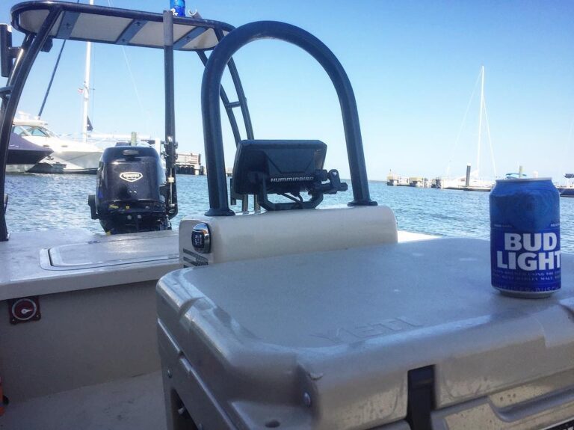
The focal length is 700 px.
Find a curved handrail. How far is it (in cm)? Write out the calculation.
Pixel: (216, 115)
Edge pixels: (204, 76), (361, 145)
Span in the image = sqrt((361 - 204)**2 + (145 - 76)**2) = 171 px
Physical span ~ 48.0 cm
Depth = focal length * physical span / span in the image = 700 * 48.0 / 171 = 196.5 cm
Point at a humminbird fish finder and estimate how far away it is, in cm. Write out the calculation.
Pixel: (284, 173)
Edge pixels: (233, 167), (345, 183)
Span in the image = sqrt((345 - 233)**2 + (183 - 167)**2) = 113 px
Physical span ~ 31.9 cm
Depth = focal length * physical span / span in the image = 700 * 31.9 / 113 = 197.6 cm
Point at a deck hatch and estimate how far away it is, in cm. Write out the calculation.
Pixel: (112, 252)
Edge pixels: (40, 258), (176, 244)
Span in the image = sqrt((176 - 40)**2 + (258 - 244)**2) = 137 px
Physical span ~ 55.0 cm
Depth = focal length * physical span / span in the image = 700 * 55.0 / 137 = 281.0 cm
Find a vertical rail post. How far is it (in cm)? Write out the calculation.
Pixel: (170, 111)
Edge pixels: (168, 10), (171, 217)
Span in the image = sqrt((171 - 168)**2 + (217 - 10)**2) = 207 px
Physical span ~ 111.5 cm
Depth = focal length * physical span / span in the image = 700 * 111.5 / 207 = 377.1 cm
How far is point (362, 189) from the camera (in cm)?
211.7
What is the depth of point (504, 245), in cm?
143.9
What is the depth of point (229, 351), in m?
1.31
